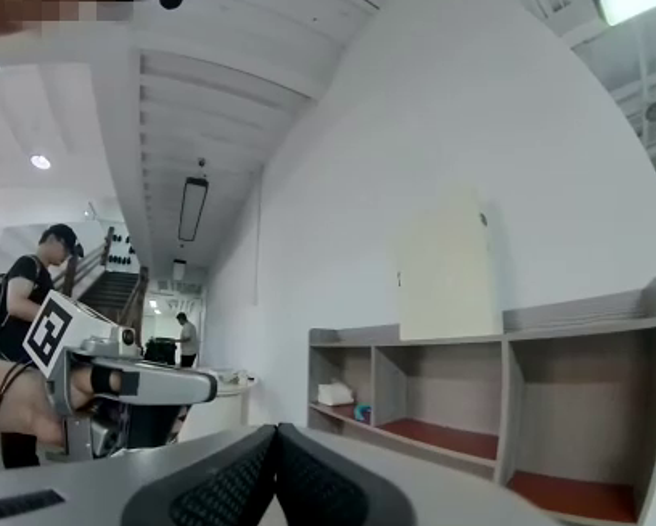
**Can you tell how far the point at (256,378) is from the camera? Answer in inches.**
60.4 in

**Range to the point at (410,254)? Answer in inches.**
25.0 in

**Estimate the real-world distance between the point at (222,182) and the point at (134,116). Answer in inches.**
44.4 in

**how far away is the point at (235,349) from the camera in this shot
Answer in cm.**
207.8 cm

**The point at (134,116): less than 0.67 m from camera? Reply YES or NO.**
NO

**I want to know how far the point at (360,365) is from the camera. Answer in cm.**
79.2 cm

